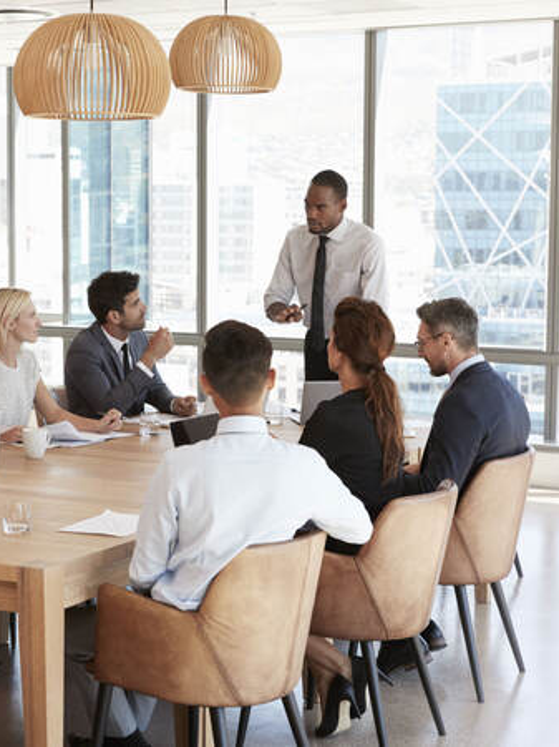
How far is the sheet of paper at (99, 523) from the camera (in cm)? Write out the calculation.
Edge pixels: (63, 526), (135, 533)
True size ≈ 20.2 cm
Size in pixels = sqrt((135 - 63)^2 + (533 - 526)^2) = 72 px
Focal length ≈ 1190 px
Distance = focal length * true size / size in pixels = 1190 * 20.2 / 72 = 333.9 cm
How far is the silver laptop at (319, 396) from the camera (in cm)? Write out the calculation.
Edge pixels: (299, 420), (340, 384)
True size ≈ 22.8 cm
Size in pixels = sqrt((340 - 299)^2 + (420 - 384)^2) = 55 px
Distance = focal length * true size / size in pixels = 1190 * 22.8 / 55 = 493.3 cm
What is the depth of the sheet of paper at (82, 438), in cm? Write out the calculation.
Edge pixels: (46, 434), (129, 434)
True size ≈ 33.5 cm
Size in pixels = 129 - 46 = 83 px
Distance = focal length * true size / size in pixels = 1190 * 33.5 / 83 = 480.3 cm
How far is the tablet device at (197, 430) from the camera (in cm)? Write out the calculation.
Edge pixels: (170, 432), (218, 421)
True size ≈ 16.9 cm
Size in pixels = sqrt((218 - 170)^2 + (432 - 421)^2) = 49 px
Distance = focal length * true size / size in pixels = 1190 * 16.9 / 49 = 410.4 cm
